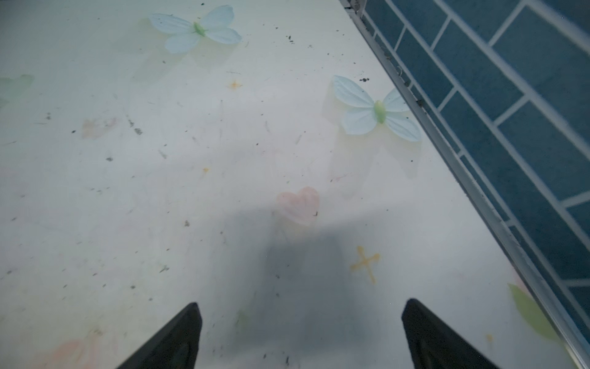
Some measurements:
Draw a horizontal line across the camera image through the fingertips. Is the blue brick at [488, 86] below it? no
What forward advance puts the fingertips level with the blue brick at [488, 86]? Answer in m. 0.204
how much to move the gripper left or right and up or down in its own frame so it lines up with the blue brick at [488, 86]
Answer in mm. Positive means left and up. -218, 81
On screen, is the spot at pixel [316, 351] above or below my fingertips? below
